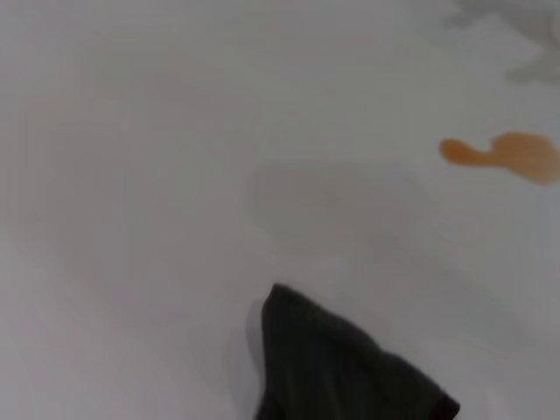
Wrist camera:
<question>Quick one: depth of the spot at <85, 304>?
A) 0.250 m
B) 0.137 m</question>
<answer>A</answer>
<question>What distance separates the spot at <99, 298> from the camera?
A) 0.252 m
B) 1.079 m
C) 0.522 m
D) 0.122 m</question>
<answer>A</answer>
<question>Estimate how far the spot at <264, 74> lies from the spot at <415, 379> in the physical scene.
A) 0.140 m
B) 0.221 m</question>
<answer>B</answer>
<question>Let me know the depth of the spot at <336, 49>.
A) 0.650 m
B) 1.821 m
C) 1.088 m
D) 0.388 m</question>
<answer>D</answer>
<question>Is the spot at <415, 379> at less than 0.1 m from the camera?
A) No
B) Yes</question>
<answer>A</answer>
